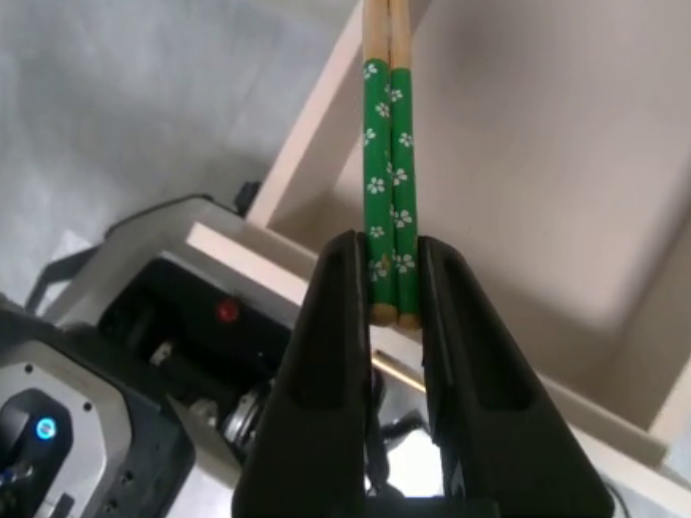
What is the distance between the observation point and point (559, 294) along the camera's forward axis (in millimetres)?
507

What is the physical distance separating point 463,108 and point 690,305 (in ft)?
0.885

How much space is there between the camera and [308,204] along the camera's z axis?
1.566 feet

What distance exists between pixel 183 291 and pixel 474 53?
503 mm

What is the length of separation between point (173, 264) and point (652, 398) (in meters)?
0.612

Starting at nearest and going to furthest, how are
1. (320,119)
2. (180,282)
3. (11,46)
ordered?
(320,119), (180,282), (11,46)

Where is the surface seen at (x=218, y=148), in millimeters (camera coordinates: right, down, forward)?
(-233, -202, 957)

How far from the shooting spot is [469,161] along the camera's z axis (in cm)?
52.2

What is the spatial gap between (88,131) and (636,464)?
1.034 metres

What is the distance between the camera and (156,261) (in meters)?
0.750

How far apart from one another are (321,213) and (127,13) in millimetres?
736

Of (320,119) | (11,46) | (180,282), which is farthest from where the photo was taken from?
(11,46)

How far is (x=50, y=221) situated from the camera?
103.4cm

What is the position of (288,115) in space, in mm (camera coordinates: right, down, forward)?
(-102, -257, 934)

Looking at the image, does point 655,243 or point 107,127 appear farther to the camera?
point 107,127

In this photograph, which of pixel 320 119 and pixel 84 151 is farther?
pixel 84 151

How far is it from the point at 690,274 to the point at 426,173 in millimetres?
250

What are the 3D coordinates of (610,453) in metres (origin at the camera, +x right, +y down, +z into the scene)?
(0.177, 0.130, 0.340)

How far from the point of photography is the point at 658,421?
35.5 cm

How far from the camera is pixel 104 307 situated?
2.355 feet

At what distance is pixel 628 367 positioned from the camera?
0.439 metres

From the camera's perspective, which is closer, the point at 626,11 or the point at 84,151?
the point at 626,11

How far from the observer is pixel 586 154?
49.9cm
